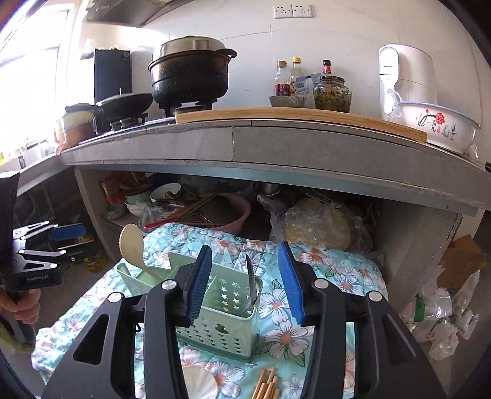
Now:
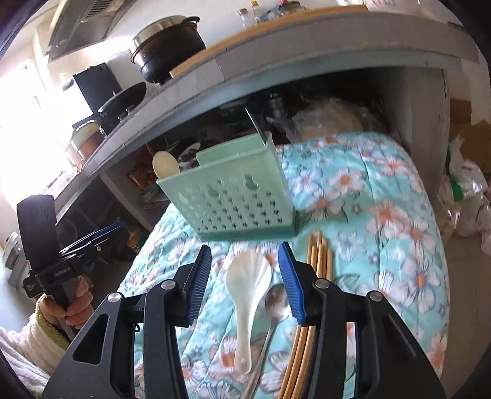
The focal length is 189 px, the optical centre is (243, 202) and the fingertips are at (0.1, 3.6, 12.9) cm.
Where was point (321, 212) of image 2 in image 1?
[281, 347]
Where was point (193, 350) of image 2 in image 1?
out of view
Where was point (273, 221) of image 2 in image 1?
[231, 349]
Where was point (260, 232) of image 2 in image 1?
[214, 349]
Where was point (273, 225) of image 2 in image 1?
[230, 351]
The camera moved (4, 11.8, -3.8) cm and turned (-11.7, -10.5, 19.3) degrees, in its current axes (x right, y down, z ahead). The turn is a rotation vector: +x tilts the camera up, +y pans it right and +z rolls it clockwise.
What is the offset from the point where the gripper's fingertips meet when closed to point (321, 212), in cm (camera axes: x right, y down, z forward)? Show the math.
Match in image 1: (281, 347)
Lens distortion: too large to triangulate
Depth ≈ 26.5 cm
Right of the camera ≈ 11.6 cm
Down from the camera ≈ 1.4 cm
From the fingertips = (right, down, depth) - fingertips = (11.6, 1.4, 26.5) - (0.1, 3.6, 12.9) = (11.5, -2.2, 13.6) cm
Between the fingers? no
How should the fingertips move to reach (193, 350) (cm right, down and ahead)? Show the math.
Match in image 1: out of view, so can't triangulate
Depth ≈ 19.1 cm
Right of the camera ≈ -6.7 cm
Down from the camera ≈ 20.0 cm
From the fingertips = (right, down, depth) - fingertips = (-6.7, 20.0, 19.1) - (0.1, 3.6, 12.9) = (-6.8, 16.4, 6.2) cm
Between the fingers? no
